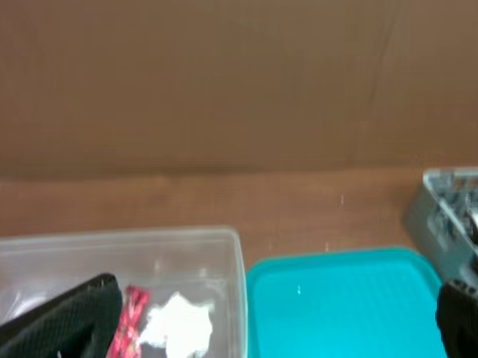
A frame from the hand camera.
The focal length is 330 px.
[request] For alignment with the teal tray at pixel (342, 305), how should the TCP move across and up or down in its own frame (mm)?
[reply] Right 90 millimetres, down 311 millimetres.
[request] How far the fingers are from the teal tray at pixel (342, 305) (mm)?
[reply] About 429 millimetres.
